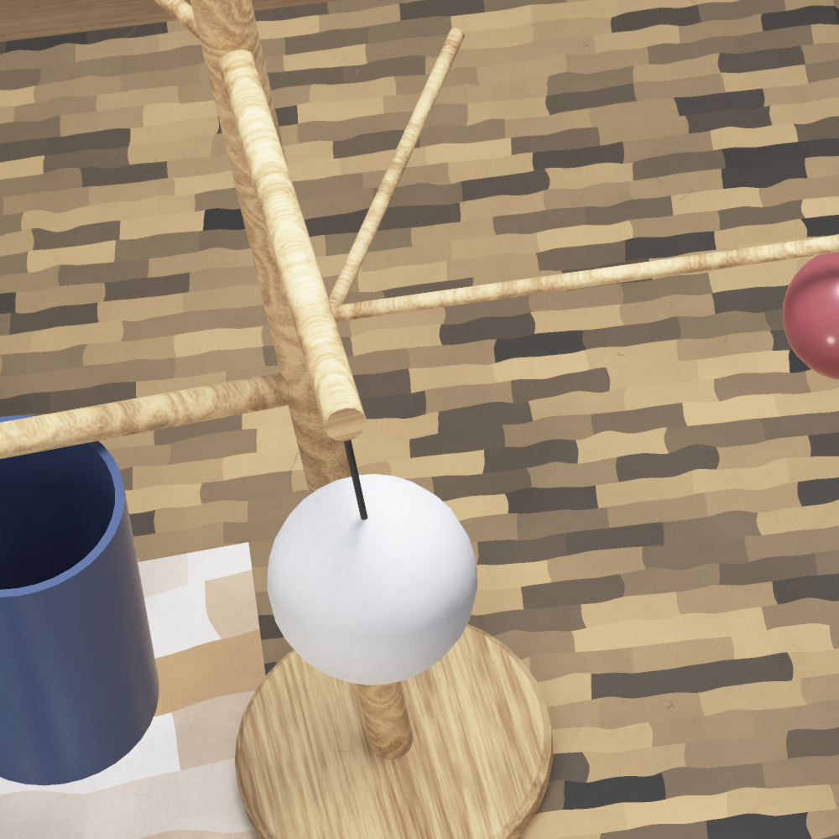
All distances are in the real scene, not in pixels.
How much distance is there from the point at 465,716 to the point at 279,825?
86 millimetres

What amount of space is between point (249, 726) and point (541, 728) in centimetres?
11.8

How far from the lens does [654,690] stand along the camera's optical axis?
3.905ft

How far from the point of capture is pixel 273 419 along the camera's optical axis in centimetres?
129.8

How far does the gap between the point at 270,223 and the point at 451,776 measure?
16.45 inches

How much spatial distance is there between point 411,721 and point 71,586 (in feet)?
0.935

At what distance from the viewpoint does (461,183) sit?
53.98 inches

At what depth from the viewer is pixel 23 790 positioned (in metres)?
1.195

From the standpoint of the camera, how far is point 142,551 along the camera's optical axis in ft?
4.141

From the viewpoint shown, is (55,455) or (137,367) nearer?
(55,455)

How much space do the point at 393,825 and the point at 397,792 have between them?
1.5cm

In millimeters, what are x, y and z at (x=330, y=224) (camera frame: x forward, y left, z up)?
(1365, 41, 90)

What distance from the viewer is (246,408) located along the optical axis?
973mm

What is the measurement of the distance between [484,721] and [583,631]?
0.065m

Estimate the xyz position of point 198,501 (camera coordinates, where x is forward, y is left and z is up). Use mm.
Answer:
(1275, 96, -35)

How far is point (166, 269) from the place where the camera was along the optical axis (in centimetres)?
135.9

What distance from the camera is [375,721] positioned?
3.761 feet

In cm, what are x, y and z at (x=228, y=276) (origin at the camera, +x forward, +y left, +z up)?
(135.2, 8.7, 6.6)

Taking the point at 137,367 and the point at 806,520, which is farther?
the point at 137,367

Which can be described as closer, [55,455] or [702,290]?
[55,455]

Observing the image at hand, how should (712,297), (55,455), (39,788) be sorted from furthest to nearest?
1. (712,297)
2. (39,788)
3. (55,455)

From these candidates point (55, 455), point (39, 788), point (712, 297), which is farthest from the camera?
point (712, 297)

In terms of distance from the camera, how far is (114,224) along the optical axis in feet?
4.528
